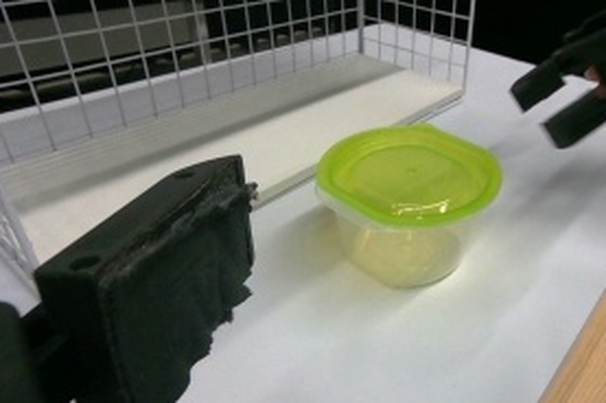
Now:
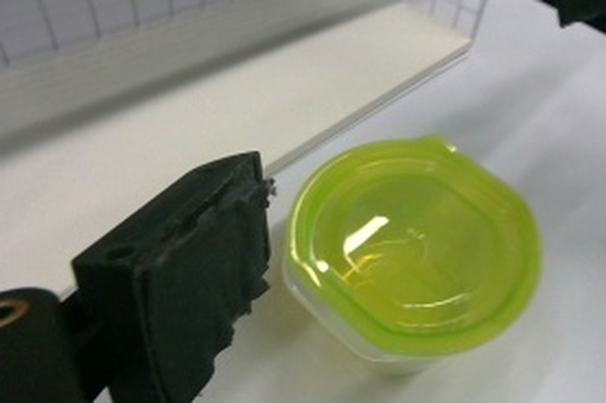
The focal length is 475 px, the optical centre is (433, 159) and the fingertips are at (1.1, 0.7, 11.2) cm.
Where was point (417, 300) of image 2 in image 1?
[412, 206]
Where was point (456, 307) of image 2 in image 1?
[439, 206]
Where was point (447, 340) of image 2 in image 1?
[434, 218]
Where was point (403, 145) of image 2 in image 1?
[397, 128]
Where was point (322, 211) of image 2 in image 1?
[338, 164]
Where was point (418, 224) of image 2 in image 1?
[411, 170]
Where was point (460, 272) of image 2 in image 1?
[442, 190]
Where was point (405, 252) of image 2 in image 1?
[402, 184]
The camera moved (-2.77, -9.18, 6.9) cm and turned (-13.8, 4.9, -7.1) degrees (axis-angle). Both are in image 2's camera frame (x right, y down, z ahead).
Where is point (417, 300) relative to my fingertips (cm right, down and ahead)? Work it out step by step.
In image 1: (412, 206)
Lens distortion: small
Corrected for the turn = (412, 206) rotated by (13.8, -4.9, 7.1) degrees = (372, 86)
Parallax in y = 86 − 300 = -214 px
Pixels from centre = 86 − 159 = -73 px
Depth = (focal length × move down − pixels from centre × move ahead) ÷ parallax = (475 × (-9.18) − (-73) × 6.9) ÷ (-214) = (-4360.5 − (-503.7)) ÷ (-214) = -3856.8 ÷ (-214) = 18.0 cm
Right of the camera = (x − centre x) × depth ÷ focal length = (417 − 433) × 18.0 ÷ 475 = -0.6 cm
Down from the camera = (y − centre y) × depth ÷ focal length = (300 − 159) × 18.0 ÷ 475 = 5.3 cm
Offset = (right, down, depth) − fingertips = (-0.6, 5.3, 18.0) − (1.1, 0.7, 11.2) = (-1.7, 4.6, 6.8) cm
Between the fingers? no
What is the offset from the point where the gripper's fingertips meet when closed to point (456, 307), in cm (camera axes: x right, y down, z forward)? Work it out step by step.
In image 1: (439, 206)
Lens distortion: small
Corrected for the turn = (439, 206) rotated by (13.8, -4.9, 7.1) degrees = (399, 89)
Parallax in y = 89 − 307 = -218 px
Pixels from centre = 89 − 159 = -70 px
Depth = (focal length × move down − pixels from centre × move ahead) ÷ parallax = (475 × (-9.18) − (-70) × 6.9) ÷ (-218) = (-4360.5 − (-483)) ÷ (-218) = -3877.5 ÷ (-218) = 17.8 cm
Right of the camera = (x − centre x) × depth ÷ focal length = (456 − 433) × 17.8 ÷ 475 = 0.9 cm
Down from the camera = (y − centre y) × depth ÷ focal length = (307 − 159) × 17.8 ÷ 475 = 5.5 cm
Offset = (right, down, depth) − fingertips = (0.9, 5.5, 17.8) − (1.1, 0.7, 11.2) = (-0.2, 4.8, 6.6) cm
Between the fingers? no
